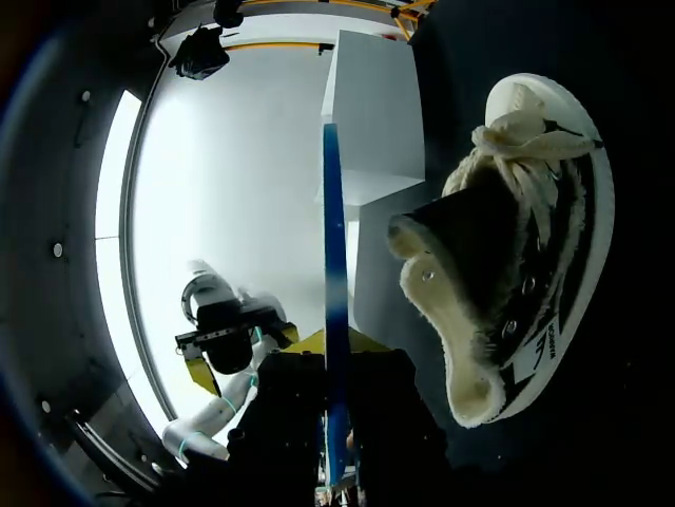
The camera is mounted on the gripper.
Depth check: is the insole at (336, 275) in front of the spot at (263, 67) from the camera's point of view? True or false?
True.
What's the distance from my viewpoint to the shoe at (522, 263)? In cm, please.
Around 6.2cm.
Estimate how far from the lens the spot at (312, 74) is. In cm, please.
Around 134.3cm.
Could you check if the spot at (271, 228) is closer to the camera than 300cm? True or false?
True.
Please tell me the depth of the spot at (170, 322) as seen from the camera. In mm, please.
Around 1387mm.
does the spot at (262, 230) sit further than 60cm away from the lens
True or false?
True.
